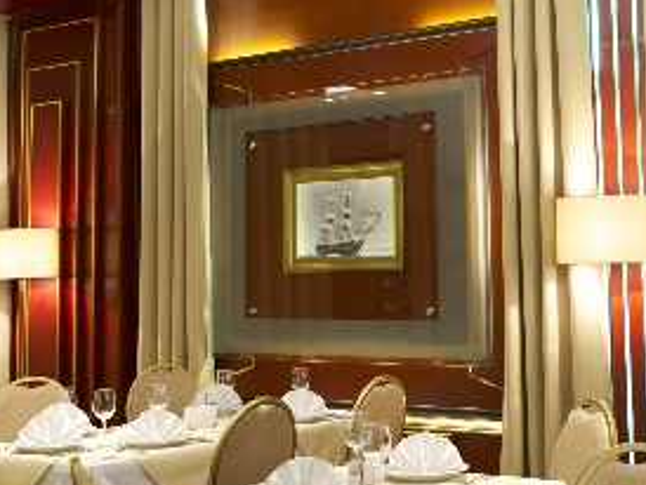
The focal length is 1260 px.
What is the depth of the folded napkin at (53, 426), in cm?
469.5
